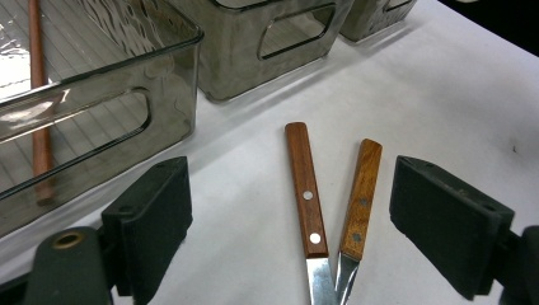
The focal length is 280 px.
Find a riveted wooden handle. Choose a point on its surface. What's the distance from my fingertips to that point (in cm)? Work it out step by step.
Where the fingertips would meet: at (293, 171), depth: about 11.4 cm
Riveted wooden handle: at (312, 221), depth: about 16.3 cm
Ahead = object depth - fingertip depth = 16.3 - 11.4 = 4.9 cm
Right of the fingertips: about 1.6 cm
Down from the fingertips: about 3.3 cm
Straight-line distance = sqrt(ahead^2 + right^2 + down^2) = sqrt(4.9^2 + 1.6^2 + 3.3^2) = 6.1 cm
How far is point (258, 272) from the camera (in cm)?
15.1
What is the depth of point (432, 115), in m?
0.274
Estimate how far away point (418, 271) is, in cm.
17.4
